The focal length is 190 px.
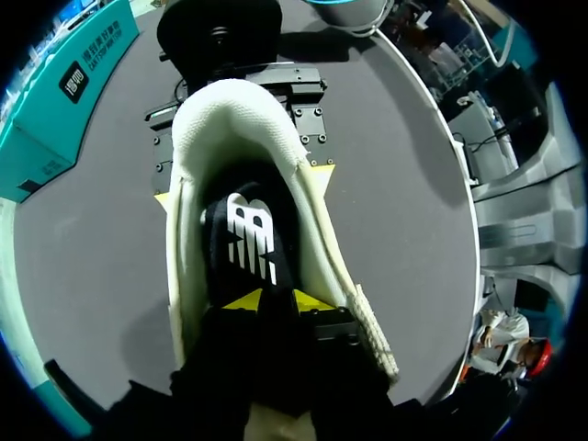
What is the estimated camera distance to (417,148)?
21.8cm

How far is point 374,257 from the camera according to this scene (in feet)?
0.592

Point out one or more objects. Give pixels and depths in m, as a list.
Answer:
- black insole (249, 239): 0.130 m

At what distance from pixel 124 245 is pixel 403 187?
1.026ft

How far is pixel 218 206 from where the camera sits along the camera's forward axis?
126 millimetres

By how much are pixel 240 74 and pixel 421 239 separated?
248mm

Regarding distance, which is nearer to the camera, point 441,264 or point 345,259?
point 345,259

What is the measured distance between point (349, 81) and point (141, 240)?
324 millimetres

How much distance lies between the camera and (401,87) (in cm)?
24.3

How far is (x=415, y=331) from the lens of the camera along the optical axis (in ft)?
0.582

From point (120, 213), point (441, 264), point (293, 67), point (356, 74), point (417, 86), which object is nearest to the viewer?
point (293, 67)

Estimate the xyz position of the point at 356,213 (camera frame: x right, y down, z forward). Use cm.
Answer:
(7.0, -0.5, 18.4)

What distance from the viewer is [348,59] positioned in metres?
0.231

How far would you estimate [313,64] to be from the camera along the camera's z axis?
0.213m

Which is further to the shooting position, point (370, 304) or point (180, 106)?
point (370, 304)

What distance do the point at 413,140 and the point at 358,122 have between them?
97mm

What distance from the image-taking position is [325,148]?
0.393ft

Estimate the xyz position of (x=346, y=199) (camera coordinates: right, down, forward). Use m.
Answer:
(0.060, -0.019, 0.185)
